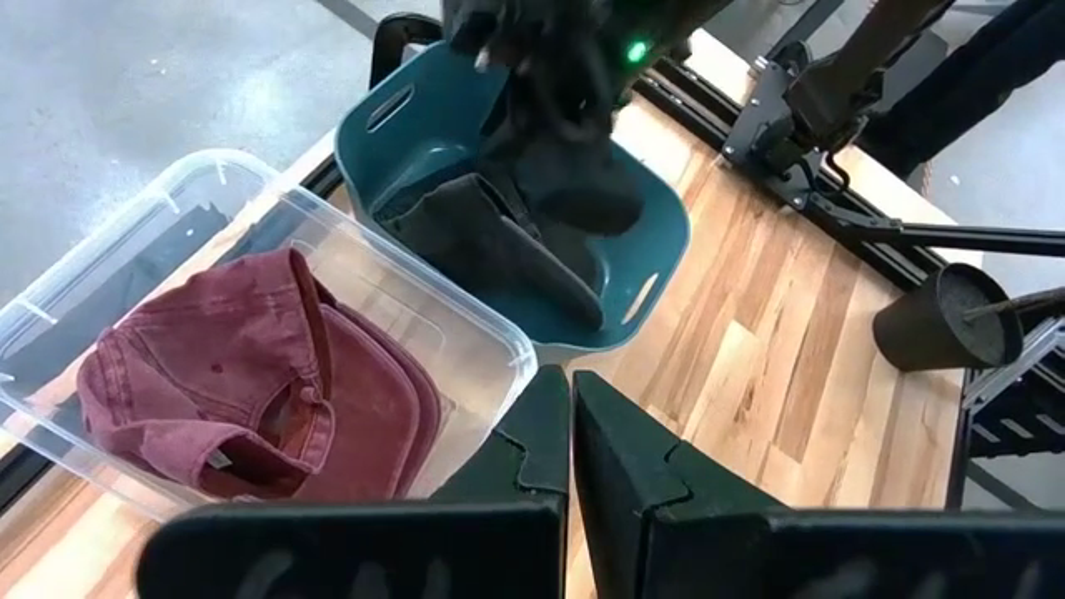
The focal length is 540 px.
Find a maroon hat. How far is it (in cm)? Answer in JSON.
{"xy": [253, 393], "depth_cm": 37.2}
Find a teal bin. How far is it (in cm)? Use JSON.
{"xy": [408, 132], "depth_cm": 49.5}
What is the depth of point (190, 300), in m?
0.37
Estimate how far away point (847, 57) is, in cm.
51.5
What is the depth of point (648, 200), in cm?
50.0
